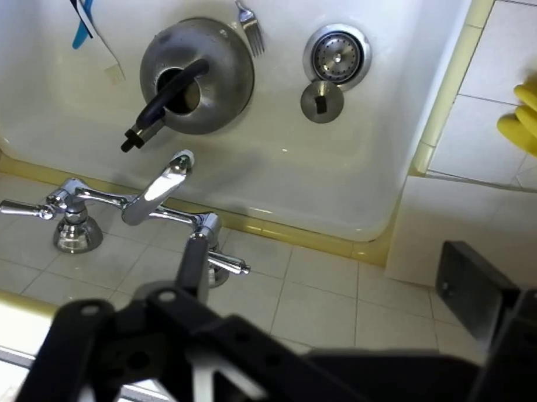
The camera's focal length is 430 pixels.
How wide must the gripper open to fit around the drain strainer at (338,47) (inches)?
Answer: Roughly 4.3 in.
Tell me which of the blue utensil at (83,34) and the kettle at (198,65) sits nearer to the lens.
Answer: It's the kettle.
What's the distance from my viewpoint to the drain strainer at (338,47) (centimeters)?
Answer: It's about 71.1 cm away.
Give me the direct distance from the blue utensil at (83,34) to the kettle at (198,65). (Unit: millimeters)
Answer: Just about 280 mm.
